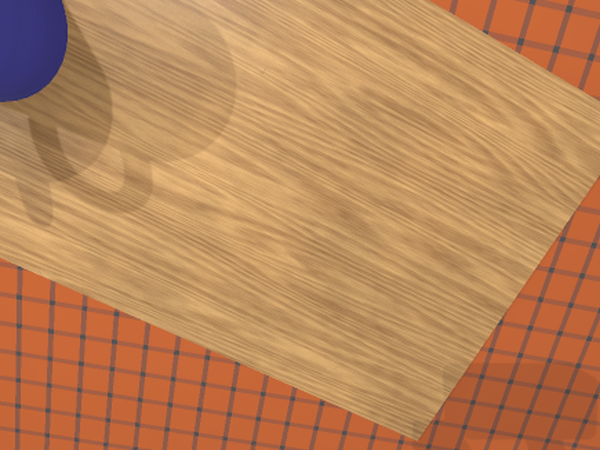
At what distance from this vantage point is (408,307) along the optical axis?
0.275 m

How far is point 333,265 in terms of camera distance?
0.887ft

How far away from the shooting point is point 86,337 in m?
0.285

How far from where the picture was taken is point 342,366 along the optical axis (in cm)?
28.5

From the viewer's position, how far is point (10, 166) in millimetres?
260

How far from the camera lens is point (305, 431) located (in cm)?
29.8

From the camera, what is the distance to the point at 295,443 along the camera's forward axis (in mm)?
300

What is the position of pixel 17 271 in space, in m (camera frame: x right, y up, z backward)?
(-0.155, -0.026, -0.276)

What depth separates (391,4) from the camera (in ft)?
0.784

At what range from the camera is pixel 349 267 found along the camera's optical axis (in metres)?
0.270

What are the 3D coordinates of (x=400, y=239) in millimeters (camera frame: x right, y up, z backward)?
(55, -8, -266)
